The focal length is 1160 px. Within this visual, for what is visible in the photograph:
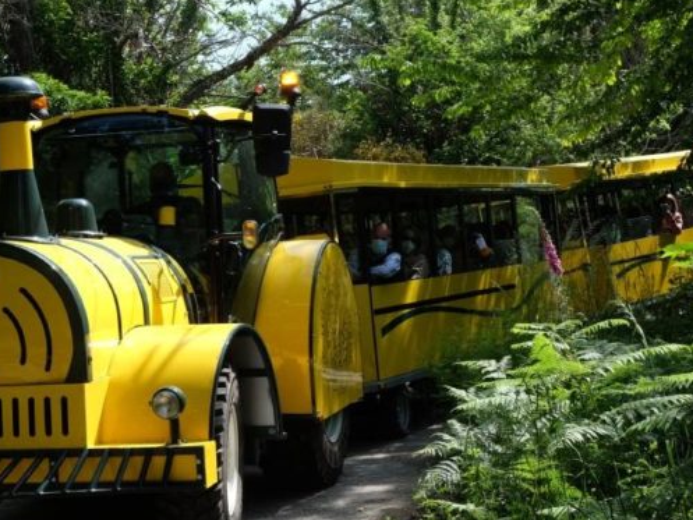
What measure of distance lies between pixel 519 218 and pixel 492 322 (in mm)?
2338

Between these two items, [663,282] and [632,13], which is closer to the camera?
[632,13]

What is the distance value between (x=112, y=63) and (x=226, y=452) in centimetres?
1374

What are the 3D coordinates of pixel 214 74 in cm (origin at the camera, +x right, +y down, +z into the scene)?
(-229, -320, 2009)

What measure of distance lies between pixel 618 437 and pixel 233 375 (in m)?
2.33

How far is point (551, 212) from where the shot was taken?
17.1 metres

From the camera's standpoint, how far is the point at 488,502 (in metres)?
6.56

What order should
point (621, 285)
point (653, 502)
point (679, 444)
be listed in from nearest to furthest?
point (653, 502)
point (679, 444)
point (621, 285)

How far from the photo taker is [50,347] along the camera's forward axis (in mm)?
6289

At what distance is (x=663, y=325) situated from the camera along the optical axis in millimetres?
10641

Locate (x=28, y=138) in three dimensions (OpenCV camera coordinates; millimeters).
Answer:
(-1939, -740, 7071)

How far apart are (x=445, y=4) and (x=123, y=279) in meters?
21.5

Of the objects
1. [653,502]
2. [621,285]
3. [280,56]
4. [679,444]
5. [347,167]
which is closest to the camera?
[653,502]

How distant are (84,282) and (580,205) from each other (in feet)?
41.6

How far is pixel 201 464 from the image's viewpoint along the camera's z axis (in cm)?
600

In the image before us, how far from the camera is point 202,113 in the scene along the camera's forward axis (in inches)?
320

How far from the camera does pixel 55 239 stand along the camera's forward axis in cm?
702

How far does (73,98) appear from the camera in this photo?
17319mm

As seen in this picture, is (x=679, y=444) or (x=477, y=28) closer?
(x=679, y=444)

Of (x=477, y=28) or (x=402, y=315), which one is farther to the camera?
(x=477, y=28)

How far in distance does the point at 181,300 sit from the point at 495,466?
2.38 metres

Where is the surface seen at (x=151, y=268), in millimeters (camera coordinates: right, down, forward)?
(-1263, 54, 7506)

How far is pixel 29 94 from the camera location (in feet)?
23.2
